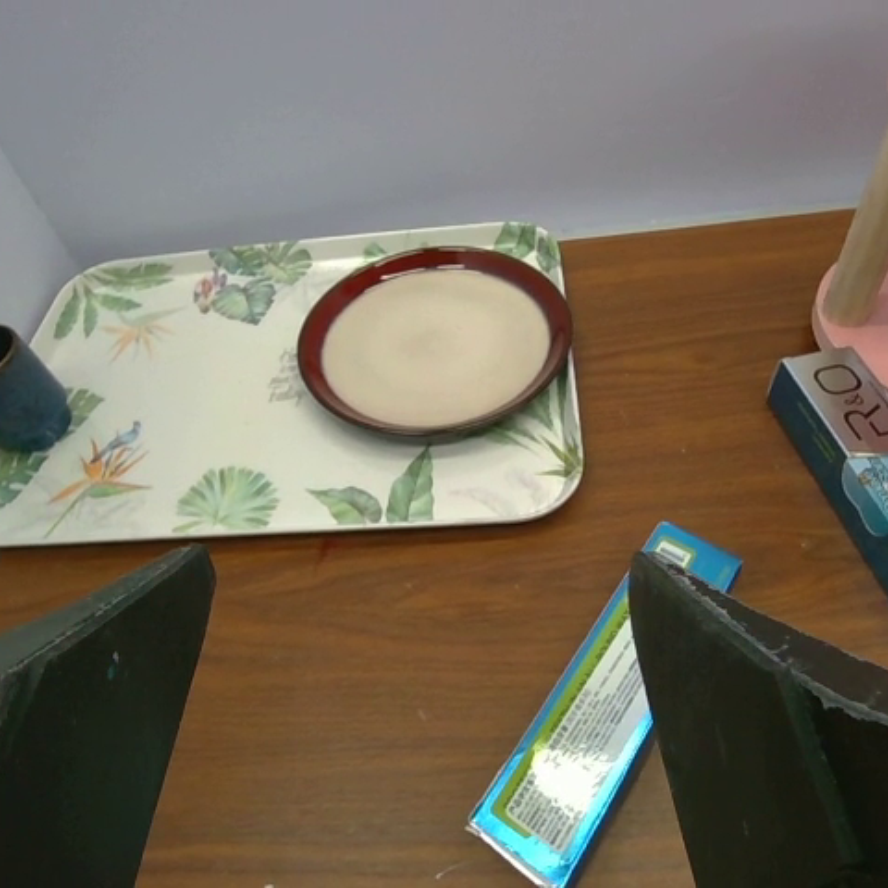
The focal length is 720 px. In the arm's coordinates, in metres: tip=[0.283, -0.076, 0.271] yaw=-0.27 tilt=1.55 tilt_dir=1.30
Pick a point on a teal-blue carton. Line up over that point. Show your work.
Teal-blue carton: pixel (546, 803)
Where the gripper would land: (500, 826)
Gap right in the image ≈ 0.020 m
Gap up in the image ≈ 0.009 m
Image right, in the arm's axes = (cos(yaw), sin(yaw)) = (cos(-0.27), sin(-0.27)) = (0.964, -0.267)
Image up, in the arm's axes = (-sin(yaw), cos(yaw)) = (0.267, 0.964)
Move = gap right × image right + gap up × image up = 0.020 × (0.964, -0.267) + 0.009 × (0.267, 0.964) = (0.022, 0.003) m
Target = tip + move = (0.283, -0.076) + (0.022, 0.003) = (0.305, -0.073) m
Distance to move = √(0.022² + 0.003²) = 0.022 m
Lined up to begin with (within 0.02 m)? 0.022 ≥ 0.02, so no
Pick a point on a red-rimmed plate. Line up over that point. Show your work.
Red-rimmed plate: pixel (435, 341)
Where the gripper would land: (500, 826)
Gap right in the image ≈ -0.034 m
Gap up in the image ≈ 0.339 m
Image right, in the arm's axes = (cos(yaw), sin(yaw)) = (cos(-0.27), sin(-0.27)) = (0.964, -0.267)
Image up, in the arm's axes = (-sin(yaw), cos(yaw)) = (0.267, 0.964)
Move = gap right × image right + gap up × image up = -0.034 × (0.964, -0.267) + 0.339 × (0.267, 0.964) = (0.058, 0.336) m
Target = tip + move = (0.283, -0.076) + (0.058, 0.336) = (0.341, 0.260) m
Distance to move = √(0.058² + 0.336²) = 0.341 m
Lined up to begin with (within 0.02 m)? 0.341 ≥ 0.02, so no
